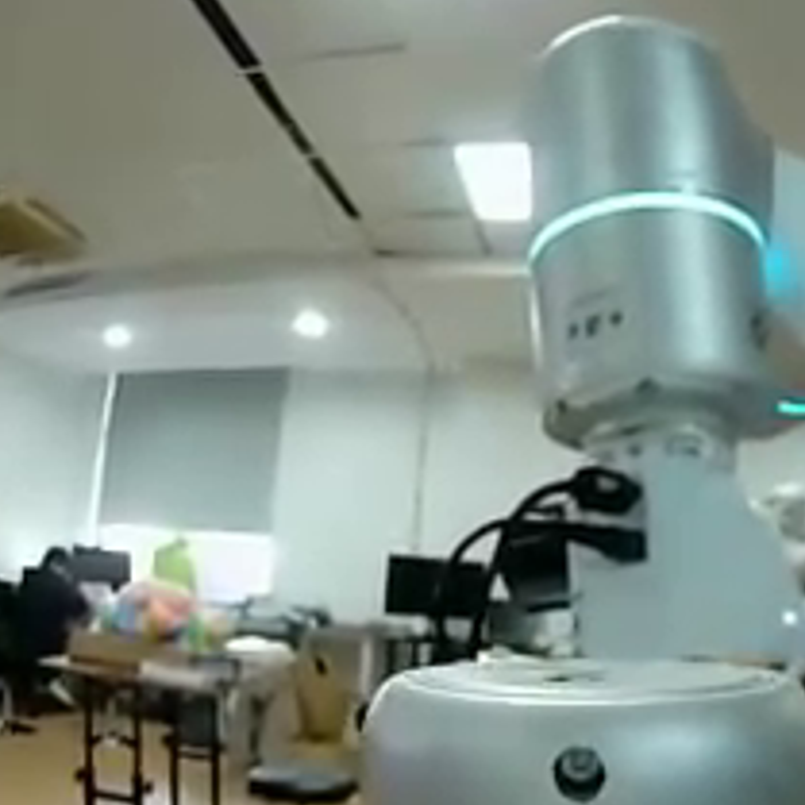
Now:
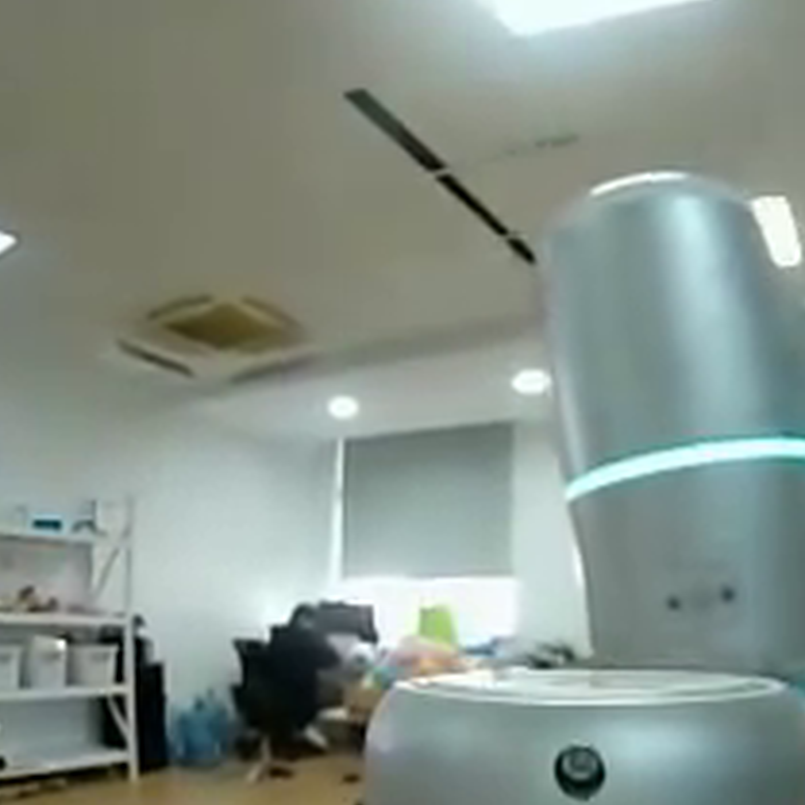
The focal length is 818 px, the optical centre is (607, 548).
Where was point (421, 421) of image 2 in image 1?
[196, 359]
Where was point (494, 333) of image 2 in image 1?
[283, 265]
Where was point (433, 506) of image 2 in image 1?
[198, 452]
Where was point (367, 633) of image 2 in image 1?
[118, 582]
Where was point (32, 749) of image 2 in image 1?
out of view
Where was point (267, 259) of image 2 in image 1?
[58, 154]
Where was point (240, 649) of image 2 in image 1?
out of view
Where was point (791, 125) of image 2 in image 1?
hidden
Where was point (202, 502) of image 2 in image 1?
out of view
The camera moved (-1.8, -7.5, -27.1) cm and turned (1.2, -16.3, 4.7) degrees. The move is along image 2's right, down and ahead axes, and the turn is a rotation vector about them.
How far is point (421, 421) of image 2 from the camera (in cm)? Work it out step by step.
In image 1: (196, 359)
Lens distortion: too large to triangulate
Estimated depth ≈ 575.7 cm
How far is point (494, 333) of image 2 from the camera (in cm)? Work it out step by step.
In image 1: (283, 265)
Lens distortion: too large to triangulate
Estimated depth ≈ 431.9 cm
